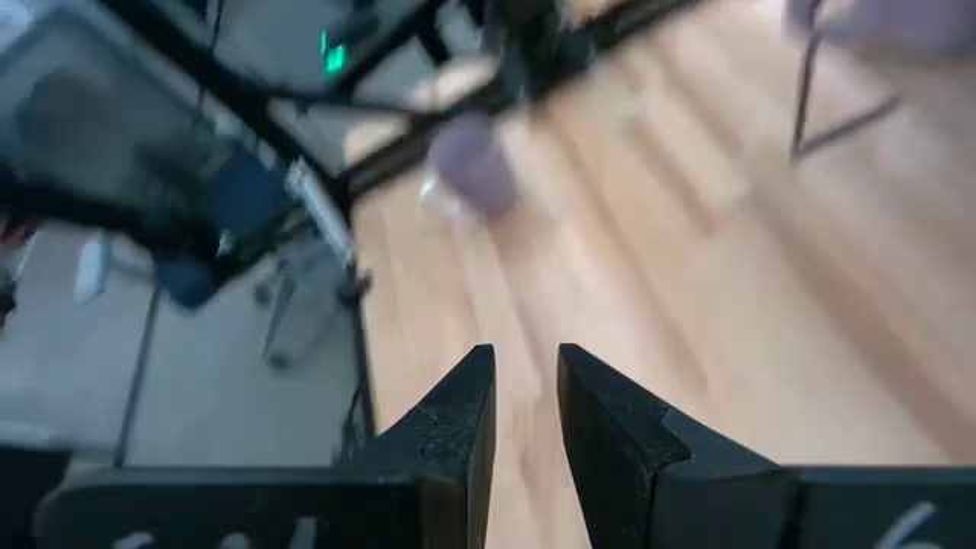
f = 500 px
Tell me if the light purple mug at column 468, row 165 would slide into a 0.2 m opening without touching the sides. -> yes
